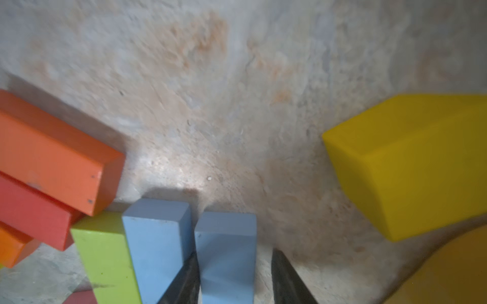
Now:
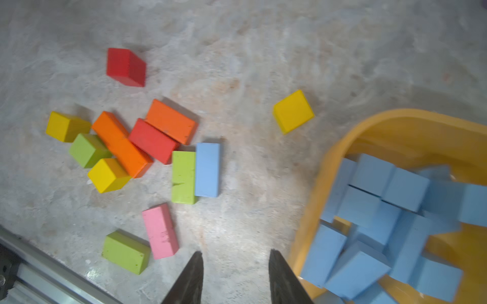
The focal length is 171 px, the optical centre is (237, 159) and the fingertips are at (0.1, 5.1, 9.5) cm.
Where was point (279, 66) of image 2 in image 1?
out of view
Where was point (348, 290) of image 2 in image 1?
out of view
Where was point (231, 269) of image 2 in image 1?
out of view
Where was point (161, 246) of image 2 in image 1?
out of view
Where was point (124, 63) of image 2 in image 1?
out of view
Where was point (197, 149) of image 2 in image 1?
[126, 228]
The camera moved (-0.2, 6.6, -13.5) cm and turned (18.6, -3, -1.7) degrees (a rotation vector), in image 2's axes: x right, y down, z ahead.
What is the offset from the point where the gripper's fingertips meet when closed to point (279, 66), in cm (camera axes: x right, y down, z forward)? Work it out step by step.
Match in image 1: out of view, so can't triangulate
Estimated depth ≈ 20.2 cm
Right of the camera ≈ 5.1 cm
Down from the camera ≈ -10.3 cm
Offset = (right, down, depth) - fingertips = (5.1, -10.3, 20.2) - (0.1, 5.1, 9.5) = (5.0, -15.4, 10.7) cm
Is that point where the fingertips would close? no
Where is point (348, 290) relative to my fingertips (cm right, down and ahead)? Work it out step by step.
Match in image 1: out of view, so can't triangulate
Estimated depth ≈ 16.8 cm
Right of the camera ≈ 11.0 cm
Down from the camera ≈ 12.0 cm
Offset = (right, down, depth) - fingertips = (11.0, 12.0, 16.8) - (0.1, 5.1, 9.5) = (10.9, 6.9, 7.3) cm
Is that point where the fingertips would close? no
